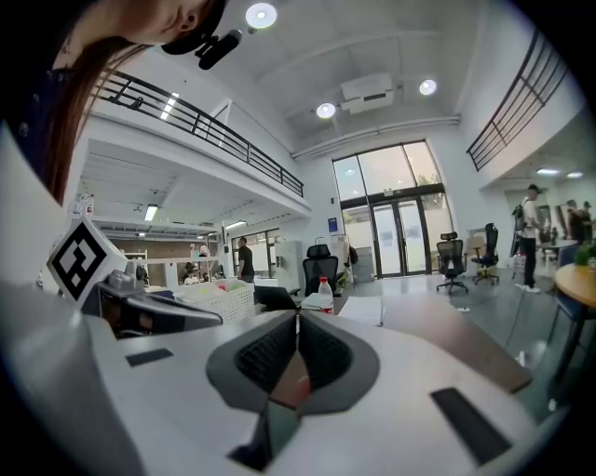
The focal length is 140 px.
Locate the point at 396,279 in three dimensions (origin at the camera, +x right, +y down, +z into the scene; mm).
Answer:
(2705, 1080, 3413)

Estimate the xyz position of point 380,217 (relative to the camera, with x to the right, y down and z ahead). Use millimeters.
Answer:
(2459, -731, 3905)

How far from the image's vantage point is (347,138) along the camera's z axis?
381.1cm

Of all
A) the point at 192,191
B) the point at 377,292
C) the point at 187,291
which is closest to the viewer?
the point at 187,291

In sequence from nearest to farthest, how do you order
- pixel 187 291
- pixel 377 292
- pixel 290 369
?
pixel 290 369 < pixel 187 291 < pixel 377 292

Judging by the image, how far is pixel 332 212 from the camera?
4.278 metres

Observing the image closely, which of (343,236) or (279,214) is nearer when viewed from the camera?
(343,236)

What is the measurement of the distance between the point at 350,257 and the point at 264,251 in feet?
10.860

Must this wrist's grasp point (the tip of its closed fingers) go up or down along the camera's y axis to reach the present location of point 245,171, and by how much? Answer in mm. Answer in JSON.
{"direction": "up", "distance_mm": 1284}

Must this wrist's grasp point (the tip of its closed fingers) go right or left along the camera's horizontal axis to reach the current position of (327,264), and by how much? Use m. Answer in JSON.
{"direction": "right", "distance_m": 0.372}

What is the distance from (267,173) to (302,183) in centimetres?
172.1

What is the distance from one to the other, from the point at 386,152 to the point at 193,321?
5574 mm

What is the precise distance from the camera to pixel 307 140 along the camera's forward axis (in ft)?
14.803

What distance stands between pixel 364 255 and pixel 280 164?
12.062ft

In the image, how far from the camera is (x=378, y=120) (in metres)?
3.274

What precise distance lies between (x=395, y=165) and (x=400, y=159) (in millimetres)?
294

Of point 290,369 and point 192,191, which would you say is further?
point 192,191

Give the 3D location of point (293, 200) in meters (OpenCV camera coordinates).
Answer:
(-0.161, -1.103, 3.708)

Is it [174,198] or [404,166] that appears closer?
[174,198]

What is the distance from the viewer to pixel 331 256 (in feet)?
6.028

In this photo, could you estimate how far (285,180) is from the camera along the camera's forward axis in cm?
392.0

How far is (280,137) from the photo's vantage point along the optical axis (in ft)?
12.736

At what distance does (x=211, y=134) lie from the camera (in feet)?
6.579

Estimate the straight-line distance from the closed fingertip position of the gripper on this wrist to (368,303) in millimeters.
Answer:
795

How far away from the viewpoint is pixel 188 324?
102mm

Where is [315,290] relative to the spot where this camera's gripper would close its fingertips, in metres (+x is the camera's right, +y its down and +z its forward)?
(0.211, 0.604, 1.683)

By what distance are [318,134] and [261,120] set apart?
2176mm
